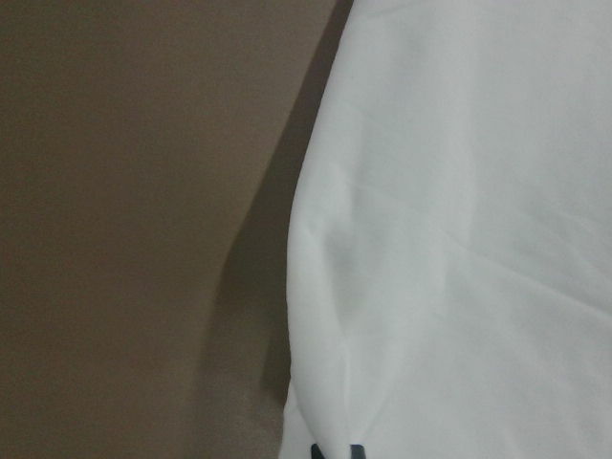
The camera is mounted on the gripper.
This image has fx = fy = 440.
camera depth of the surface at (x=403, y=292): 19 cm
camera range to the surface at (x=424, y=302): 19 cm
which nearer the surface at (x=294, y=434) vs the surface at (x=494, y=402): The surface at (x=294, y=434)
